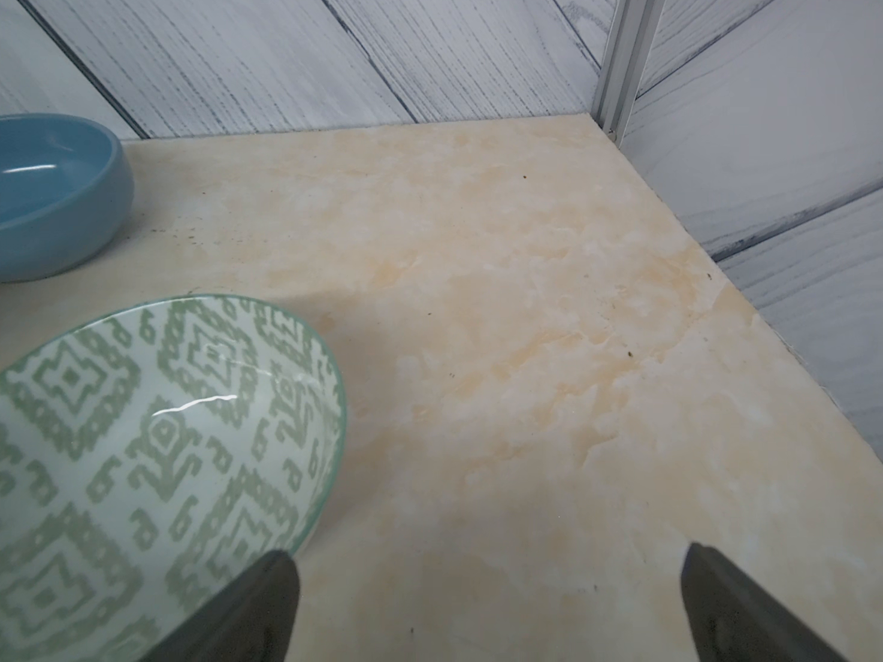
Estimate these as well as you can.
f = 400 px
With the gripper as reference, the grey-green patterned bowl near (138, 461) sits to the left.
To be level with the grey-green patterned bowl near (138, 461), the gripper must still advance 0.05 meters.
